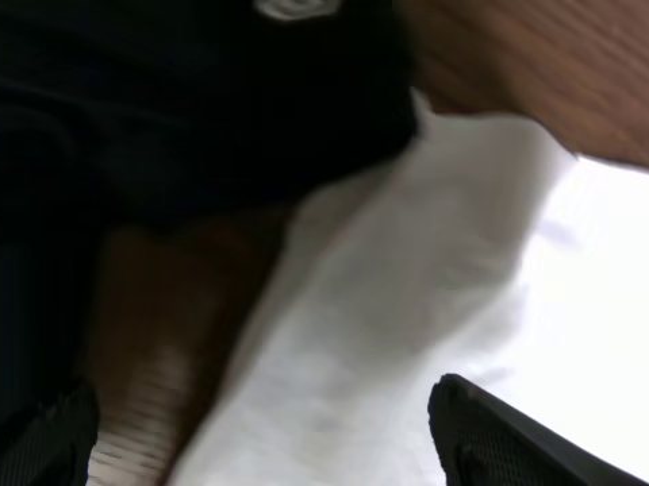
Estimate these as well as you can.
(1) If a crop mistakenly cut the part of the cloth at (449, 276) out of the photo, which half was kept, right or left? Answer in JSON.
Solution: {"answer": "left"}
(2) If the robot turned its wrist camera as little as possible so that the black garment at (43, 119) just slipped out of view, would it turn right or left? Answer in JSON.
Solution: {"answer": "right"}
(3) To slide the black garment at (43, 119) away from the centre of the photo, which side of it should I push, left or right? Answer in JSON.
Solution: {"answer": "right"}
